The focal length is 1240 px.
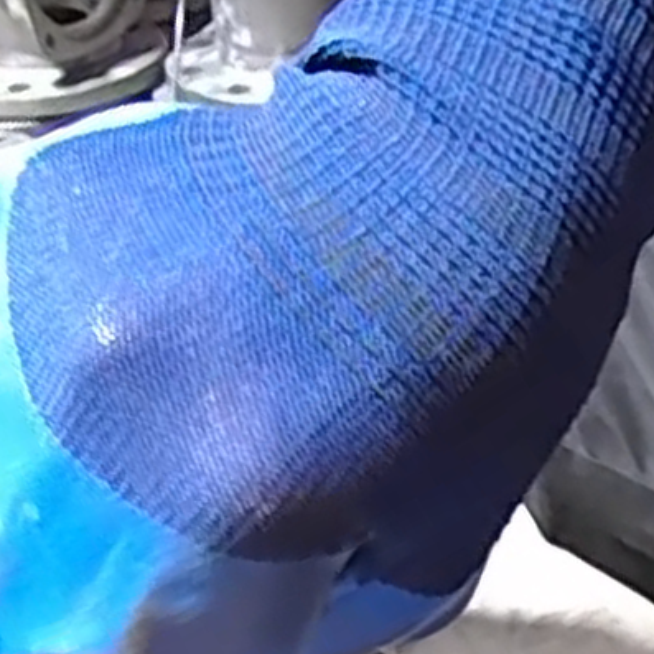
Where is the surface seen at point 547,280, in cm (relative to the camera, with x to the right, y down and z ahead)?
(3.0, -0.6, 17.3)

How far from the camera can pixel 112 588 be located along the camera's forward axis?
6.05 inches

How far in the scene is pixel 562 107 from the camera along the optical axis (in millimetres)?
185

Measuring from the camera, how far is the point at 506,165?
17.8cm

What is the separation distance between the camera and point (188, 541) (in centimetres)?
14.8

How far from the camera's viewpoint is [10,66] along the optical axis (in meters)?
1.021

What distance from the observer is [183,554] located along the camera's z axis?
0.489ft

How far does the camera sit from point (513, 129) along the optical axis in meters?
0.182

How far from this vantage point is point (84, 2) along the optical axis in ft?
3.728

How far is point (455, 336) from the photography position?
0.164 m

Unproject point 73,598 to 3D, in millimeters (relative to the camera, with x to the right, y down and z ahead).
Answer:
(-33, 35, 156)

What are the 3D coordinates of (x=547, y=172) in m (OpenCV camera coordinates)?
(0.031, -0.021, 0.179)
